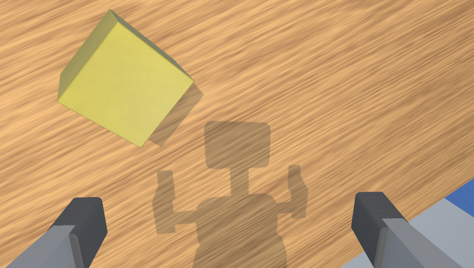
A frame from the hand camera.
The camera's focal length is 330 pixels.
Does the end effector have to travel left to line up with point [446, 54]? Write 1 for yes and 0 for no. 0
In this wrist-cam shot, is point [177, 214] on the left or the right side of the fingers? left
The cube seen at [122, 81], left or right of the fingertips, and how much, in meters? For the cube seen at [122, 81]: 0.057 m left.
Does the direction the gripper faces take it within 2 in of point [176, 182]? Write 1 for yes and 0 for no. 0
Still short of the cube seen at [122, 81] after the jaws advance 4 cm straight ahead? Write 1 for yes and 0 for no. 1
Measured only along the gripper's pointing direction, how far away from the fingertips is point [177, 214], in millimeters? Still 149 mm.
